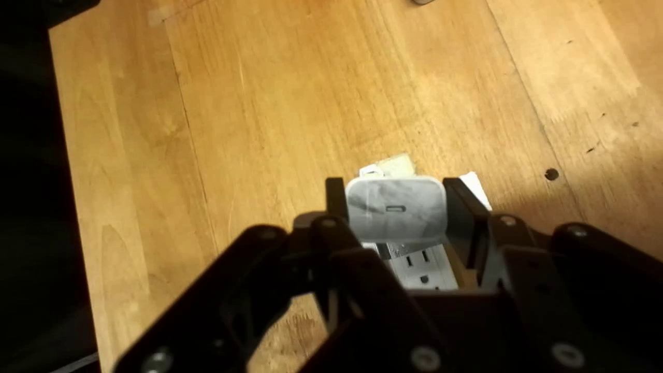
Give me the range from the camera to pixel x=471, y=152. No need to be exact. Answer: Approximately 32 centimetres.
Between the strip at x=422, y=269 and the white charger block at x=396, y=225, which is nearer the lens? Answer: The white charger block.
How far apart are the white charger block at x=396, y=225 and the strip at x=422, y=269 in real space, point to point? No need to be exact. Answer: Approximately 14 centimetres.
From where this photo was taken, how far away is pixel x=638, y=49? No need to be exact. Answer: Approximately 30 centimetres.
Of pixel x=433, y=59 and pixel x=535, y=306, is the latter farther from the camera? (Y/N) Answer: N.
